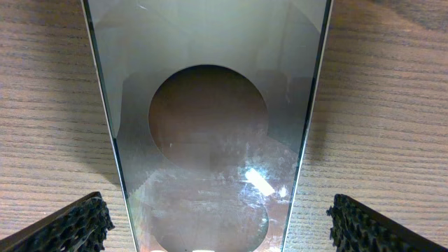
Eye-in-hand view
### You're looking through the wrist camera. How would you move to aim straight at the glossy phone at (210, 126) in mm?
Left 5 millimetres, up 32 millimetres.

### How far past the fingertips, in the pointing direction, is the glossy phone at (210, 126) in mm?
12 millimetres.

